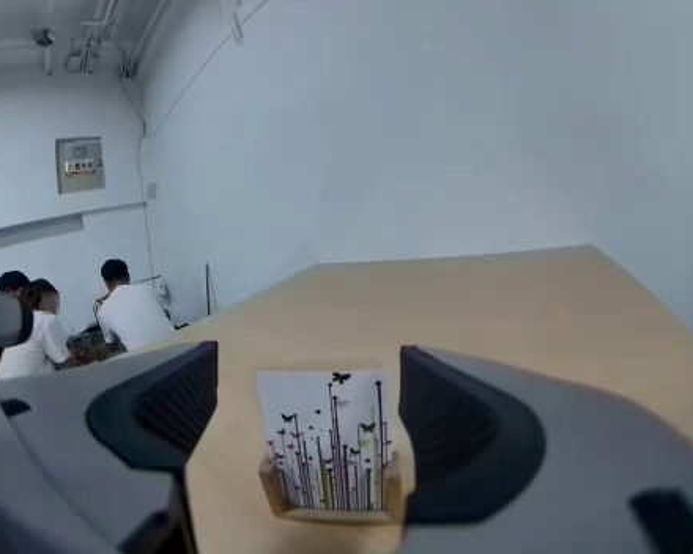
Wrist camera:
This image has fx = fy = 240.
### If I'm looking through this camera, how far away is the spot at 358,158?
A: 1154mm
B: 533mm
C: 1699mm
D: 785mm
D

### If I'm looking through this camera, how far away is the spot at 432,60?
A: 968mm
B: 544mm
B

### If I'm looking through this camera, how far away is the spot at 177,172?
A: 313mm
B: 148mm
C: 661mm
D: 1398mm
D

### If I'm looking through this camera, how far away is the spot at 199,52?
A: 902mm
B: 597mm
A

### If I'm looking through this camera, how far away is the spot at 255,183?
A: 1051mm
B: 555mm
C: 293mm
A

### If I'm looking through this camera, how far away is the spot at 163,211?
A: 3474mm
B: 837mm
C: 410mm
D: 1705mm
D

